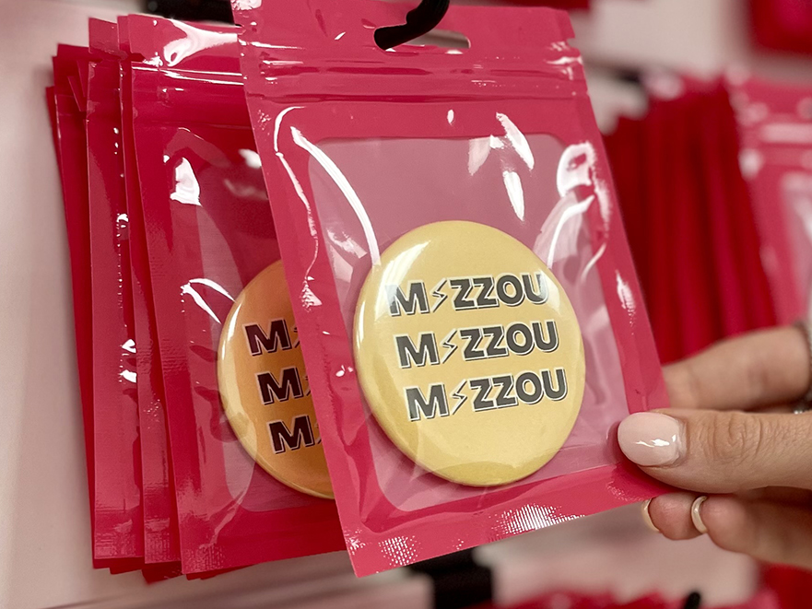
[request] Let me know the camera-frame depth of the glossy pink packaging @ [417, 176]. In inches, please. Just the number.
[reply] 13.0
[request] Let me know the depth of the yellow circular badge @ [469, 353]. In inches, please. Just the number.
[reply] 12.7
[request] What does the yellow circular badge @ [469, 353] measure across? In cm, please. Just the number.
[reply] 5.4
